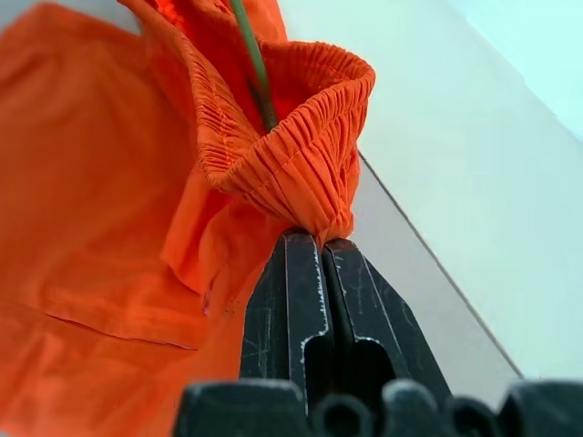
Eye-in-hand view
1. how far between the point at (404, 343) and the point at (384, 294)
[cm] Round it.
About 1 centimeter.
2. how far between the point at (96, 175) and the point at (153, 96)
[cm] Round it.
About 7 centimeters.
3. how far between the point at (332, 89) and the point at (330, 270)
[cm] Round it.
About 5 centimeters.
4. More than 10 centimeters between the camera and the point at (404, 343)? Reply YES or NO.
NO
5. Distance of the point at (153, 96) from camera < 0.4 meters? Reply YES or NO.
YES
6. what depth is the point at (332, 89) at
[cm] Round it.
I'd say 10 centimeters.
